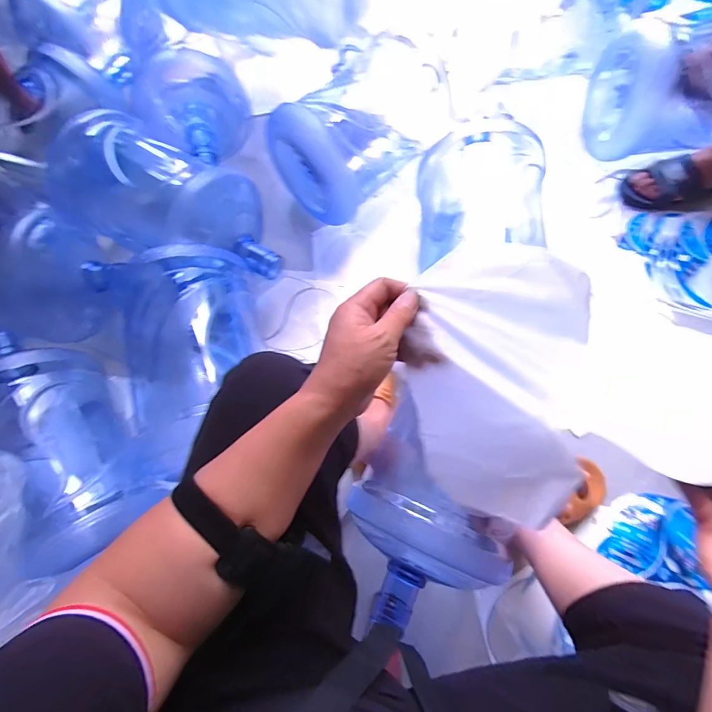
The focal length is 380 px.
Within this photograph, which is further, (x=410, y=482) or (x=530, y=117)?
(x=530, y=117)

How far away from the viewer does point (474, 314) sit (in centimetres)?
31.9

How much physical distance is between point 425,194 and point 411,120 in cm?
29.0

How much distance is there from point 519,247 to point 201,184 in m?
0.635

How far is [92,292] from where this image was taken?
0.797 meters

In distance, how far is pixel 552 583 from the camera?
1.656ft

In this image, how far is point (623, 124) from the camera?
87.2 centimetres

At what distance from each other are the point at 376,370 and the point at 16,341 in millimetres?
813

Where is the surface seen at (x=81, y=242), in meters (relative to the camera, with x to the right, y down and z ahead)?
(-0.599, -0.245, 0.831)

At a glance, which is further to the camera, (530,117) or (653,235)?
(530,117)

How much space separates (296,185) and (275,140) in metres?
0.100

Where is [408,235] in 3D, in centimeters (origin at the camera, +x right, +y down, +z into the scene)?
(13.7, -31.2, 101.1)

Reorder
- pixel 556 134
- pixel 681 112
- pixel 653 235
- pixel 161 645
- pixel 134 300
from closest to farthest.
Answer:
pixel 161 645 → pixel 134 300 → pixel 681 112 → pixel 653 235 → pixel 556 134

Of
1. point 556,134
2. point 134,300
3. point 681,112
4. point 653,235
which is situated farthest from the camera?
point 556,134

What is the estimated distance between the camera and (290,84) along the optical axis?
1.215m

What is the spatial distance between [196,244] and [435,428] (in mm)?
585

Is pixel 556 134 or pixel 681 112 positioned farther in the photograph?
pixel 556 134

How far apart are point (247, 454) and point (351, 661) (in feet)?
0.733

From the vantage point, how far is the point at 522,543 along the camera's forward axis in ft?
1.850

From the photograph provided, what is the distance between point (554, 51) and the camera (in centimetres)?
107.1

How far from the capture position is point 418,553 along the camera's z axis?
0.599 metres

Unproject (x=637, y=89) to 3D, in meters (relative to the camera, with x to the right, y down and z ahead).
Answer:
(0.585, -0.553, 0.826)

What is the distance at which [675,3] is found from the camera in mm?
1156
